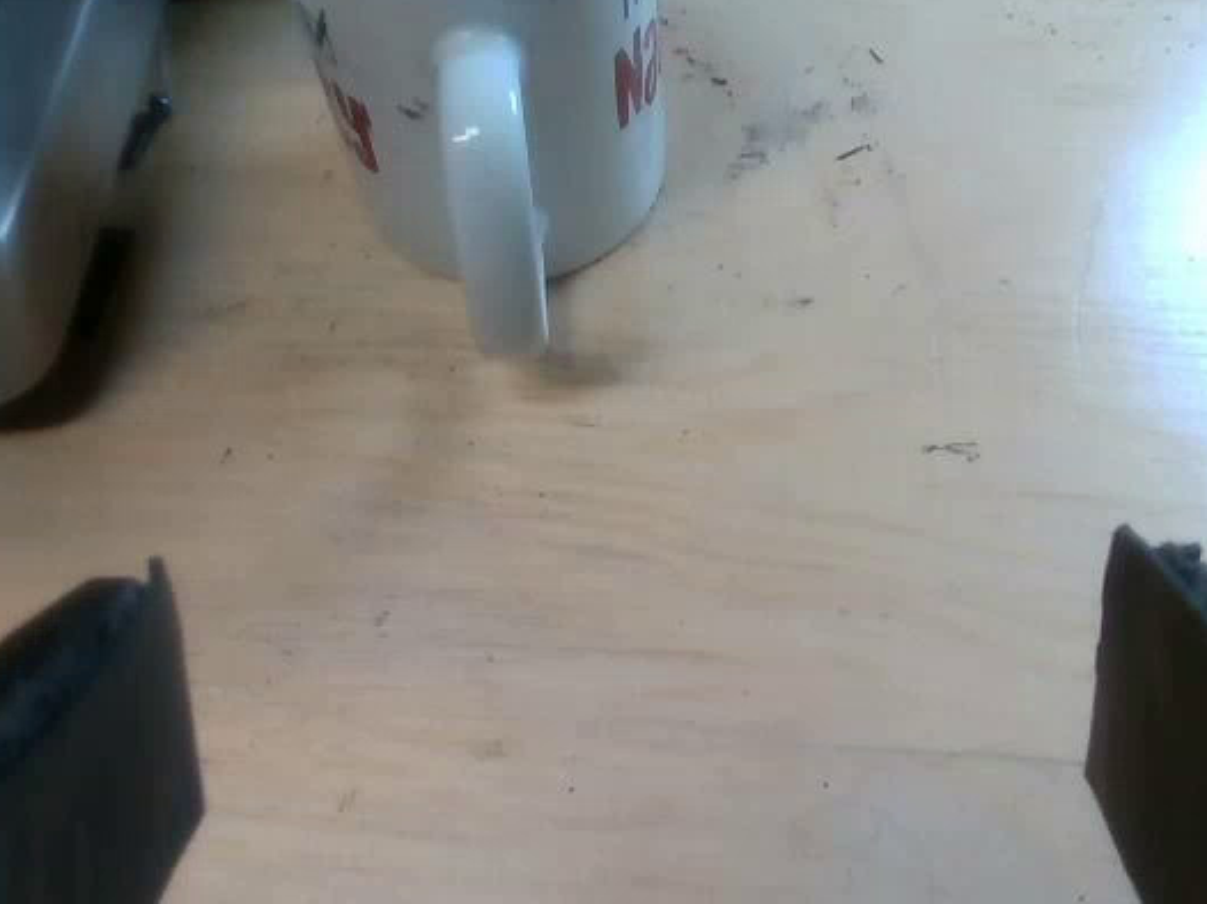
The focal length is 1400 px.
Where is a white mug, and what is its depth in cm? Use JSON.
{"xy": [476, 53], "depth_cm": 27.4}
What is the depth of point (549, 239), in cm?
33.2
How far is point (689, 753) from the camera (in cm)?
27.4
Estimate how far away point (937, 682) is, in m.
0.28
